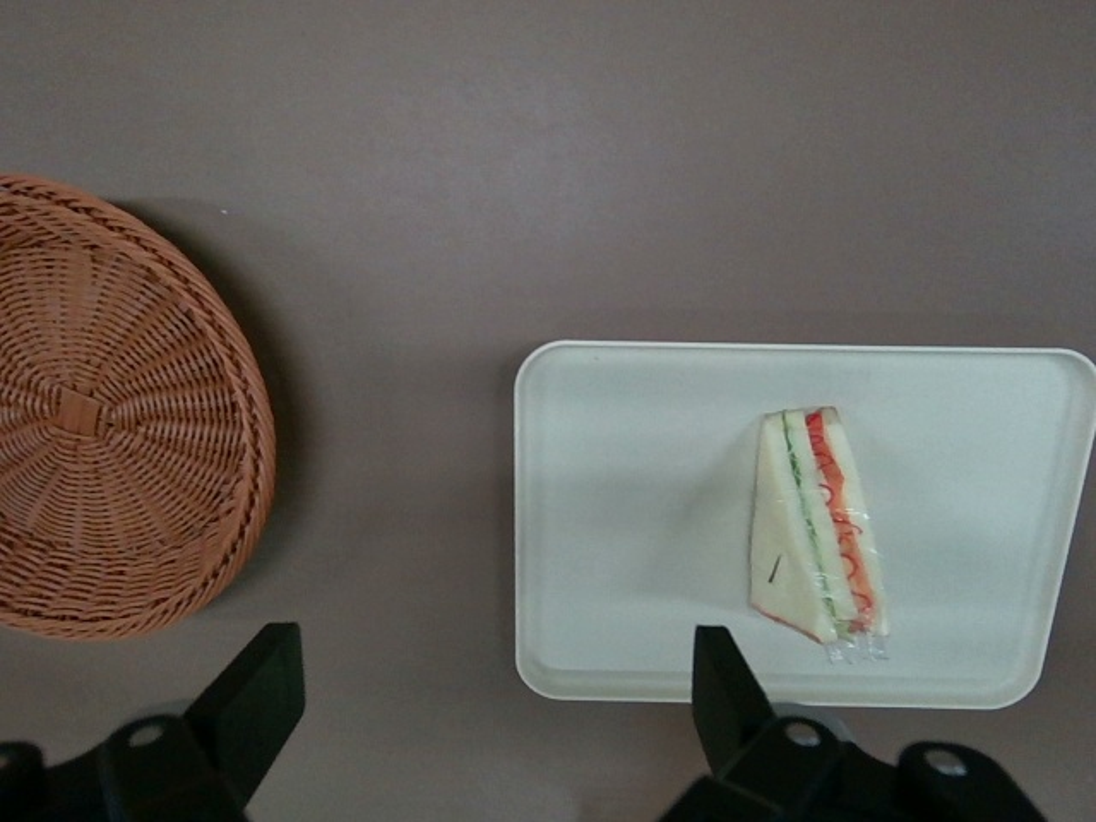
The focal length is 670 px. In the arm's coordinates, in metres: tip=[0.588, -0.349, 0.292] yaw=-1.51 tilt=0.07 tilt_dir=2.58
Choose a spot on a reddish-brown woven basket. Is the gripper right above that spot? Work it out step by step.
Reddish-brown woven basket: at (139, 427)
Going straight down, the gripper lands at: (548, 405)
Gap right in the image: about -0.272 m
Gap up in the image: about -0.011 m
Image right, in the arm's axes = (cos(yaw), sin(yaw)) = (cos(-1.51), sin(-1.51)) = (0.061, -0.998)
Image up, in the arm's axes = (-sin(yaw), cos(yaw)) = (0.998, 0.061)
Move = gap right * image right + gap up * image up = -0.272 * (0.061, -0.998) + (-0.011) * (0.998, 0.061) = (-0.028, 0.271) m
New position = tip + move = (0.588, -0.349) + (-0.028, 0.271) = (0.560, -0.078) m
Distance to move = sqrt((-0.028)^2 + 0.271^2) = 0.272 m
Lined up (within 0.02 m)? 0.272 >= 0.02, so no
